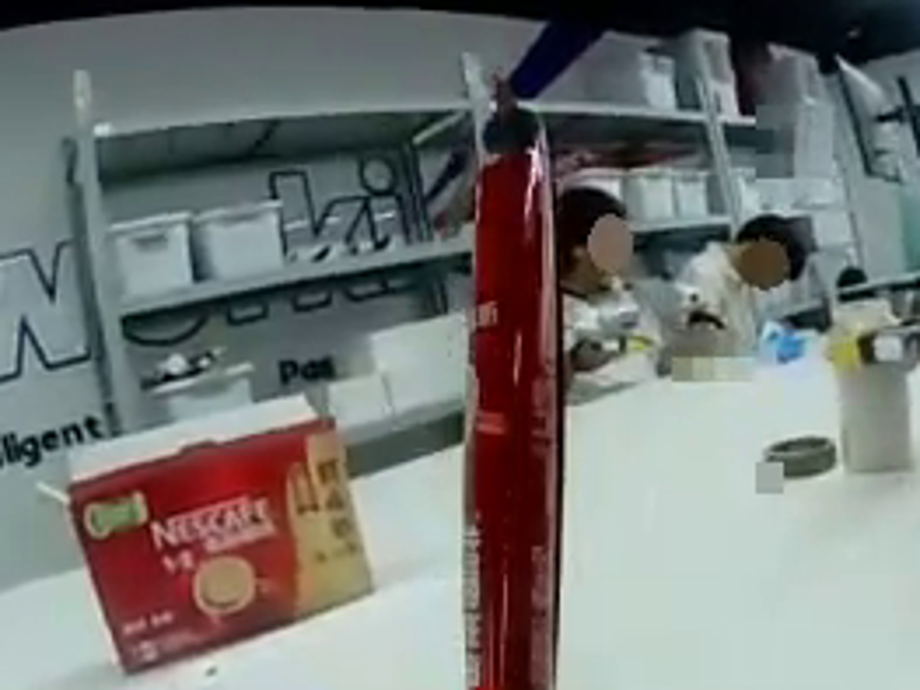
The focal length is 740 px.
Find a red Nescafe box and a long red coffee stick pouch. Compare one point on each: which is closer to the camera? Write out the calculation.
Red Nescafe box: pixel (215, 544), depth ~ 57.3 cm
Long red coffee stick pouch: pixel (515, 281), depth ~ 10.9 cm
Depths: 10.9 < 57.3
Answer: long red coffee stick pouch
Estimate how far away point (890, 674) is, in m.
0.343
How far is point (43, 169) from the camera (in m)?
2.220
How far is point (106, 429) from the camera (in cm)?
240.5
